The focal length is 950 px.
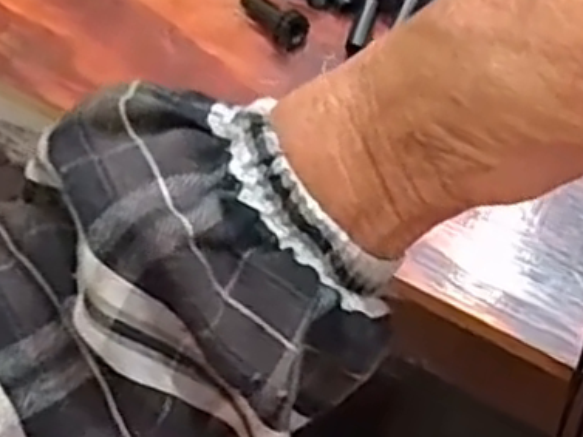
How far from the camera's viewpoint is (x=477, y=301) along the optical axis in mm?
397

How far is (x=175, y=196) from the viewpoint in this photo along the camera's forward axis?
225 mm

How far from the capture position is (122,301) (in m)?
0.229

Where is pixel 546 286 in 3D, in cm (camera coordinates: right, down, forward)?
(11.0, 2.9, 39.4)

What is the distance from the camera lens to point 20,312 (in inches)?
9.79

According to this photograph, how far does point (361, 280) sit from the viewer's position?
9.88 inches

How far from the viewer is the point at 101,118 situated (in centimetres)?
24.7

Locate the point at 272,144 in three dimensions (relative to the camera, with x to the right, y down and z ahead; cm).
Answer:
(-0.3, -1.8, 23.8)

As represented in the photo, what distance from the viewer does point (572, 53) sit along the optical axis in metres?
0.187

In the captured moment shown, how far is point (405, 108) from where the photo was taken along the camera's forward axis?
0.724 feet

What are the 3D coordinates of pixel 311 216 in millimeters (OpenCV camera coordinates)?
(6, 0, 236)

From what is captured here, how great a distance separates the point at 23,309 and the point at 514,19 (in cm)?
13.8

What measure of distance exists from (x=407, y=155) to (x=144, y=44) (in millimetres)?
285

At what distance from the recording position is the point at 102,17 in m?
0.492
